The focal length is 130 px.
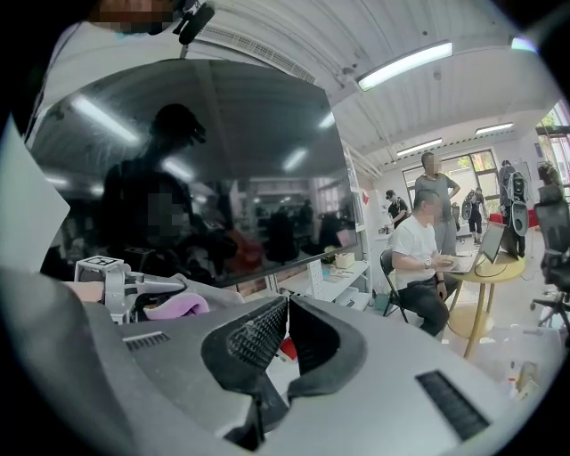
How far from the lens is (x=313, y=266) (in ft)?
2.756

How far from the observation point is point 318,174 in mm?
397

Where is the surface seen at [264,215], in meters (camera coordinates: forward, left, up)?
(0.313, 0.059, 0.041)

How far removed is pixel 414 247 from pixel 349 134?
2.917 meters

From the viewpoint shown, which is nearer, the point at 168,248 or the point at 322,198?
the point at 168,248

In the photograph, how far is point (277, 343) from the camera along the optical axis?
89mm

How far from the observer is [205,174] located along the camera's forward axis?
0.251m

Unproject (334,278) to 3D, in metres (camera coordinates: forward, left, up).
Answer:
(1.219, -0.429, -0.437)

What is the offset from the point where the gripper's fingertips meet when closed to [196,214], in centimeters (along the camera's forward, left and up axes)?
(13.7, 18.3, 9.1)

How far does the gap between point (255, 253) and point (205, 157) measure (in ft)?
0.808

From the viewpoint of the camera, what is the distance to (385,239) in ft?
7.393

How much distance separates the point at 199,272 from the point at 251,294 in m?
1.109

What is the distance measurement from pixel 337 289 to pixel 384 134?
3659 millimetres

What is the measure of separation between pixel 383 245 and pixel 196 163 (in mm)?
2771

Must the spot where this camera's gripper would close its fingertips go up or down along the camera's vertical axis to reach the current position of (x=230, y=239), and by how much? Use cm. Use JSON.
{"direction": "up", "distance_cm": 3.9}

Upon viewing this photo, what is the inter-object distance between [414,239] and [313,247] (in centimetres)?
92.6

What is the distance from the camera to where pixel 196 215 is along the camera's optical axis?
24.4 cm

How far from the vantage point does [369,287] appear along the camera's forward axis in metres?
1.563

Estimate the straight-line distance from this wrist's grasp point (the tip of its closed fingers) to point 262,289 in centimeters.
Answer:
135.2

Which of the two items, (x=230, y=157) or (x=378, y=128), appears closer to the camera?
(x=230, y=157)

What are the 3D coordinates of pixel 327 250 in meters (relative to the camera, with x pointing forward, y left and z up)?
(0.400, -0.115, -0.055)

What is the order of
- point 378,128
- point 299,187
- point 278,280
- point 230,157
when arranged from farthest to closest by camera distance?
point 378,128
point 278,280
point 299,187
point 230,157

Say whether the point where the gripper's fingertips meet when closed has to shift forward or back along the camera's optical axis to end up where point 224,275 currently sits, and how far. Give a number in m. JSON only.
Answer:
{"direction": "forward", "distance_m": 0.159}

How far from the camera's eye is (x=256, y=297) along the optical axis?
3.737 feet

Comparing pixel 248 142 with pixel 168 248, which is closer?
pixel 168 248

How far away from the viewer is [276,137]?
1.086ft

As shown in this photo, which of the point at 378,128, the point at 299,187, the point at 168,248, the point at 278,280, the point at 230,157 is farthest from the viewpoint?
the point at 378,128
